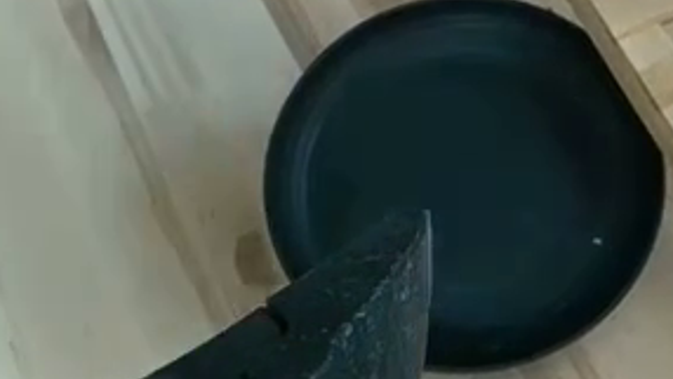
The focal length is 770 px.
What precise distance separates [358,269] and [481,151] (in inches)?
12.83

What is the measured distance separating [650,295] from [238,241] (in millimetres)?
210

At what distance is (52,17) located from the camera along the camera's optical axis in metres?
0.49

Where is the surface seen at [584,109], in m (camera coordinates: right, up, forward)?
(0.133, 0.042, 0.395)

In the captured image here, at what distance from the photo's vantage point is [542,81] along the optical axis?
40.5 cm

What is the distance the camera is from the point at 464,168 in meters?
0.40

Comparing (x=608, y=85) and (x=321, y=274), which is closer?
(x=321, y=274)

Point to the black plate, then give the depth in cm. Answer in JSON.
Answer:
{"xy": [462, 175], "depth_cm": 39.9}

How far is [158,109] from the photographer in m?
0.45

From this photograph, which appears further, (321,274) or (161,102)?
(161,102)

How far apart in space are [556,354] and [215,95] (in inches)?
9.13

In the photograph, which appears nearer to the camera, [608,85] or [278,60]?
[608,85]

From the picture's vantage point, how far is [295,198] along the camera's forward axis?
0.40 metres

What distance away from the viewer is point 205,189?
0.43m

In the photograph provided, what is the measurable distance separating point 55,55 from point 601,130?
0.31 meters

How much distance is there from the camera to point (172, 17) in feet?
1.55

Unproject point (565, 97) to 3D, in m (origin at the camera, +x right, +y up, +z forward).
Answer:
(0.124, 0.049, 0.400)

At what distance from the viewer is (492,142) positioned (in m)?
0.40
